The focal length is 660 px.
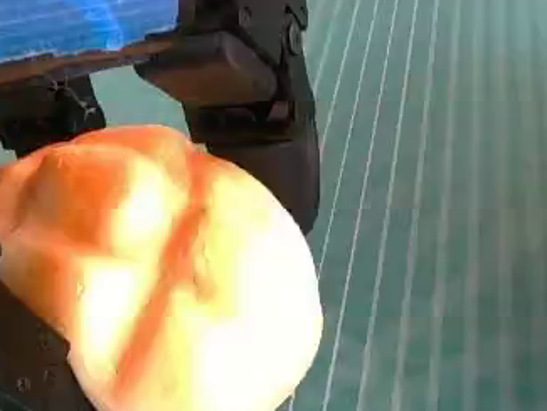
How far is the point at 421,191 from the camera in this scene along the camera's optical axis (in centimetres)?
25.3

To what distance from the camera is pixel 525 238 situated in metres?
0.24

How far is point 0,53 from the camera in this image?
62 millimetres

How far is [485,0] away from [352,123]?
10.7 centimetres

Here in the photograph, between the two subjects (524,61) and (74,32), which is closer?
(74,32)

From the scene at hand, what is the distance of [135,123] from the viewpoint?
0.29m

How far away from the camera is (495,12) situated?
1.061 feet

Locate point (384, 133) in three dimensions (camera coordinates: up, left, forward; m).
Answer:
(0.029, -0.044, 0.275)

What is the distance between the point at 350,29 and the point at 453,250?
0.14 m

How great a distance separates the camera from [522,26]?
31.4 centimetres

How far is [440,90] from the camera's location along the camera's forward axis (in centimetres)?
29.0

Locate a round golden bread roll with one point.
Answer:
[157, 282]

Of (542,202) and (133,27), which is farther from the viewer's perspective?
(542,202)

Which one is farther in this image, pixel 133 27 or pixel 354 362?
pixel 354 362

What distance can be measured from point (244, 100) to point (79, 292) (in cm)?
5.4

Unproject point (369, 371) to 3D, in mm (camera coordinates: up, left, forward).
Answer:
(-49, -28, 207)

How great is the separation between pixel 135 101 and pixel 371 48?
11.3 cm

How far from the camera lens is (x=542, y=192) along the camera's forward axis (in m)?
0.25
